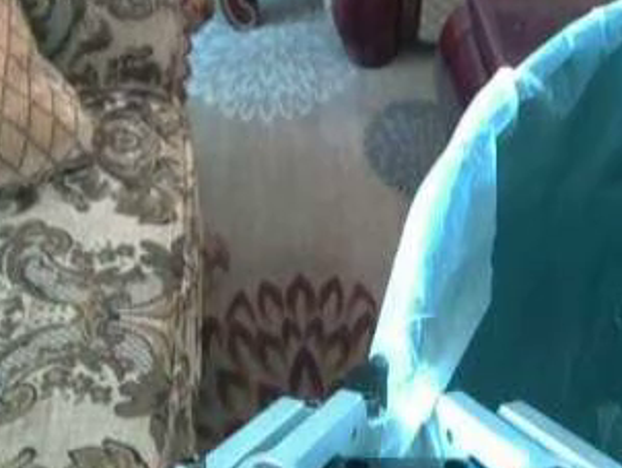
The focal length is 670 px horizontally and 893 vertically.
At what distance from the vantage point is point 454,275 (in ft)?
0.532

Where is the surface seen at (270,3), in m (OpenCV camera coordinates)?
(-0.093, -0.416, 1.567)

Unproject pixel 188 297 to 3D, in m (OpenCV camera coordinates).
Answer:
(-0.116, 0.044, 0.657)

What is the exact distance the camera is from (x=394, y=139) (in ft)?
4.476

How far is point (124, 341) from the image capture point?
601 millimetres

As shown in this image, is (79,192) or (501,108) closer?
(501,108)

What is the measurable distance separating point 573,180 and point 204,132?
1195 millimetres

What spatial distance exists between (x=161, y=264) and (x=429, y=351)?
20.51 inches

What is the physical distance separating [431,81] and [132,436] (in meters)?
1.055

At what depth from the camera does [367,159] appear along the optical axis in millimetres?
1334

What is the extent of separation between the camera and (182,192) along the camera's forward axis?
2.321 feet

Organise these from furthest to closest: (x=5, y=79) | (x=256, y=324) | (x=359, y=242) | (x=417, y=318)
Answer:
(x=359, y=242)
(x=256, y=324)
(x=5, y=79)
(x=417, y=318)

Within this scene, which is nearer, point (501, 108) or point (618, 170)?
point (501, 108)

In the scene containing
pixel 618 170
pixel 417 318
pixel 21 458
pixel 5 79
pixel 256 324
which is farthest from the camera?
pixel 256 324

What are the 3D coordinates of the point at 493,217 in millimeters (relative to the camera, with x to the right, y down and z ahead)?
(47, -3, 168)

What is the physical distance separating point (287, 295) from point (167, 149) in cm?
47.6

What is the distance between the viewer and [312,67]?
4.809ft

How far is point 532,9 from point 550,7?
0.025 metres

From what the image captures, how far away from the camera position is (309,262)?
1.204 m

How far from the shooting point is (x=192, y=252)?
69.0 centimetres

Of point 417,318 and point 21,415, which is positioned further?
point 21,415

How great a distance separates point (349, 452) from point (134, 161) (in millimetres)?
611

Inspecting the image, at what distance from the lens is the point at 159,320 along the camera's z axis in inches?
24.44
